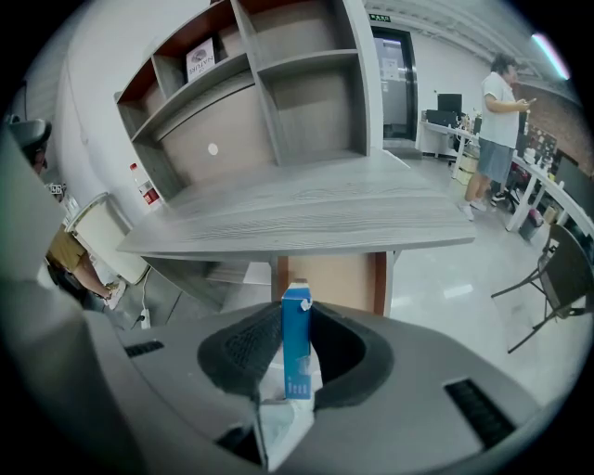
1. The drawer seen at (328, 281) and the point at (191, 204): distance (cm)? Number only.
41.2
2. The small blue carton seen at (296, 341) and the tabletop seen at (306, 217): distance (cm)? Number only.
13.5
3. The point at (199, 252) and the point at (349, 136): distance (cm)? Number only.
52.7
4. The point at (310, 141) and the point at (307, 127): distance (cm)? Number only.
4.8
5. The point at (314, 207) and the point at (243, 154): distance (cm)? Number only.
47.0
